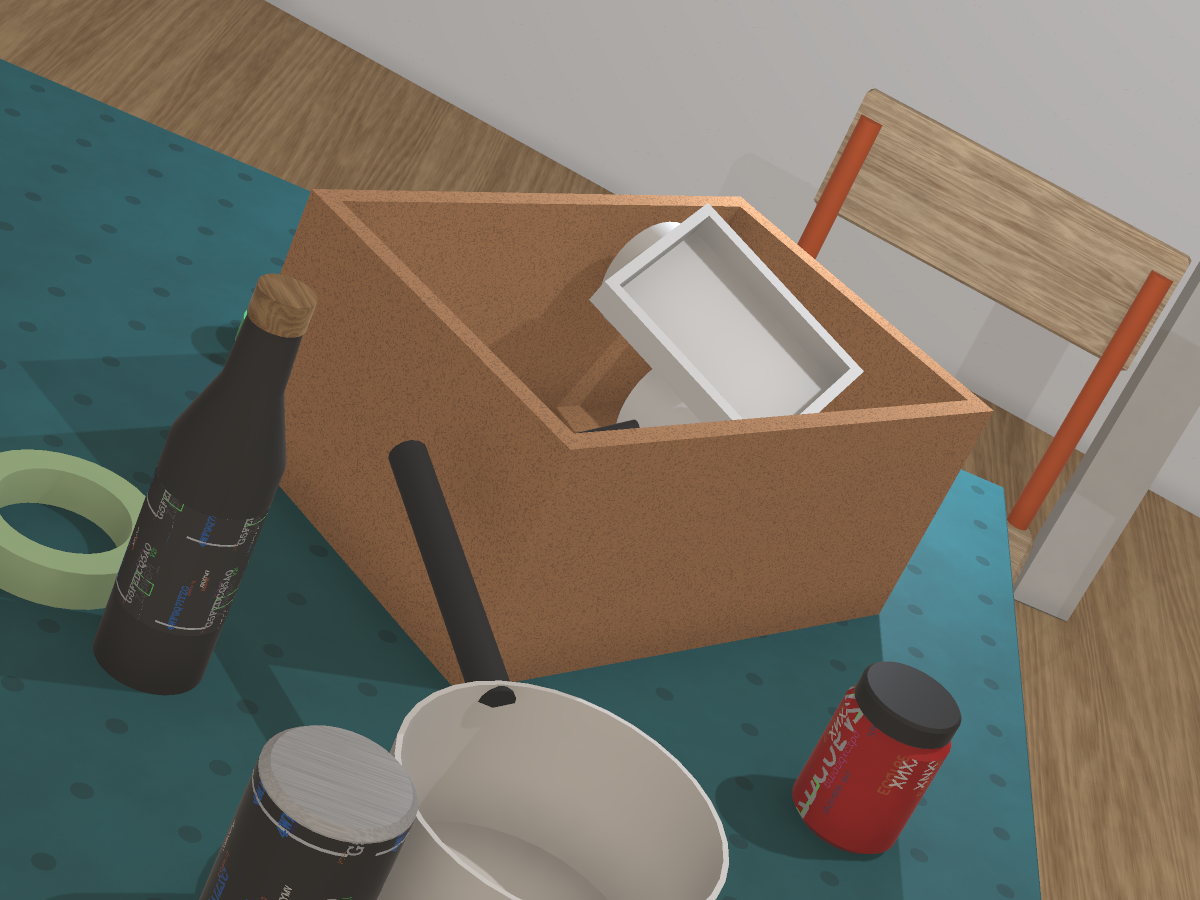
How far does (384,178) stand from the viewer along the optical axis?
405.1 centimetres

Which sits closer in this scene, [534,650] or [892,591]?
[534,650]

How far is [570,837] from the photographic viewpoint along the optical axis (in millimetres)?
1186

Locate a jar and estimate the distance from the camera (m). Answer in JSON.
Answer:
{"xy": [876, 758], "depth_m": 1.269}

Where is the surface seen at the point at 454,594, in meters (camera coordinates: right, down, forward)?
(-0.075, 0.074, 1.176)

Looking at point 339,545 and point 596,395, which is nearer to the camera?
point 339,545

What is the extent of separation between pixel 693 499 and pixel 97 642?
13.67 inches

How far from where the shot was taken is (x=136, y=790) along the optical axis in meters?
1.11

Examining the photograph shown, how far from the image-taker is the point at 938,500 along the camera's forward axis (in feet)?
4.93

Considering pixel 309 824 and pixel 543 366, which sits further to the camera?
pixel 543 366

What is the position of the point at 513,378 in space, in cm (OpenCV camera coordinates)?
(-4.7, -3.9, 125.0)

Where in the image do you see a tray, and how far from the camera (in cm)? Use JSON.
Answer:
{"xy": [723, 326], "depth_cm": 147.0}

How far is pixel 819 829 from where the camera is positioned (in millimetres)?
1299

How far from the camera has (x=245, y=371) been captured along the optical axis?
3.621 feet

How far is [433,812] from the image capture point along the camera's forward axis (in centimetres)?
117.3

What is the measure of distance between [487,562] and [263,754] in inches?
11.10

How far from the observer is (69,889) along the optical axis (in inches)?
41.01

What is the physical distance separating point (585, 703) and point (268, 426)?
0.21 meters

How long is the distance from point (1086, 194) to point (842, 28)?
53.2 cm
